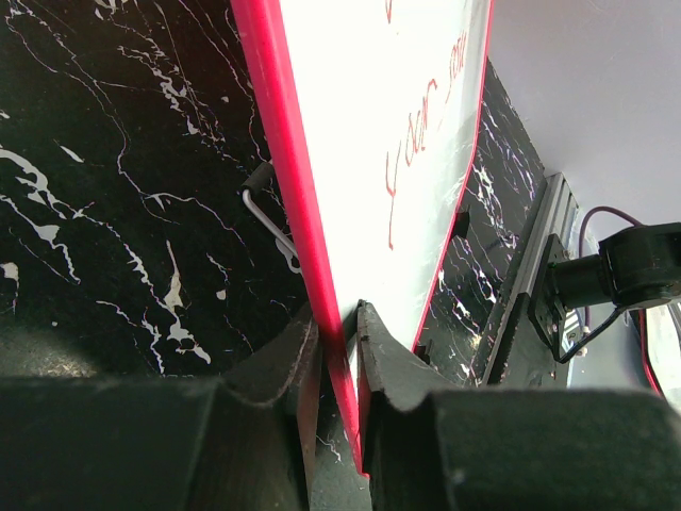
Prompt: At what distance from the camera does the spot at pixel column 451, row 301 appear in cm?
Response: 38.0 centimetres

Prompt: The spot at pixel column 171, row 220 — depth in cm?
Response: 21.4 centimetres

Prompt: Is the spot at pixel column 404, row 365 in front of the spot at pixel column 169, row 96, as seen from the camera?
Response: yes

Prompt: Determine whether the spot at pixel column 38, row 281 is positioned farther from the camera than the spot at pixel column 245, row 324.
Response: no

Prompt: Between the spot at pixel column 38, row 281 and the spot at pixel column 169, row 96, how far is it in cm?
Response: 12.4 centimetres

Prompt: What's the distance to the spot at pixel column 227, row 314 from the camera position in cm?
Response: 22.1 centimetres

